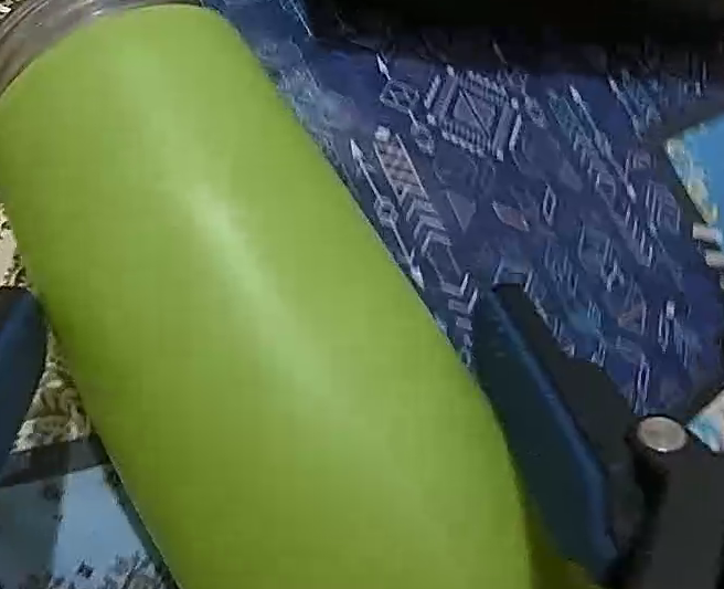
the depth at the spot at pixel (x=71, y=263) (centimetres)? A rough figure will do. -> 11
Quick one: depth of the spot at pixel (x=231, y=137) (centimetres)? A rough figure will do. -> 11
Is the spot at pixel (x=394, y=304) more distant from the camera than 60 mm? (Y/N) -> Y.
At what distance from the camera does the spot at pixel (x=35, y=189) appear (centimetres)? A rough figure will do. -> 11
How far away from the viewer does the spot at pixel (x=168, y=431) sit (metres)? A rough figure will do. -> 0.10
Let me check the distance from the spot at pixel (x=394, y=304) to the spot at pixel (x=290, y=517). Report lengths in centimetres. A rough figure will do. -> 4
